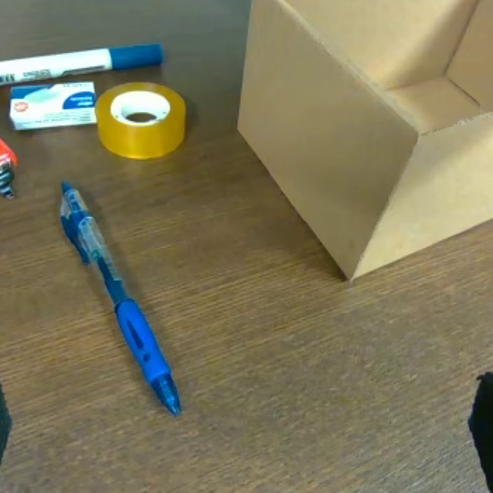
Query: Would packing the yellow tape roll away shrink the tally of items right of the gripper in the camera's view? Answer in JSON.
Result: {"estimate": "no"}
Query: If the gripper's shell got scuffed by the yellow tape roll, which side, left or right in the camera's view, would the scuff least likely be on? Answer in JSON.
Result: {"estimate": "right"}
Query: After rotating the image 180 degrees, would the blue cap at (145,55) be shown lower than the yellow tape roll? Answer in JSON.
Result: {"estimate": "yes"}
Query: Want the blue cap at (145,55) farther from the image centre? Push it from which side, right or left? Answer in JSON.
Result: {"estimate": "right"}
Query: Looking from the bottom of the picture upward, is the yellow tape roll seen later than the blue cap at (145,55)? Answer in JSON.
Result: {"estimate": "no"}
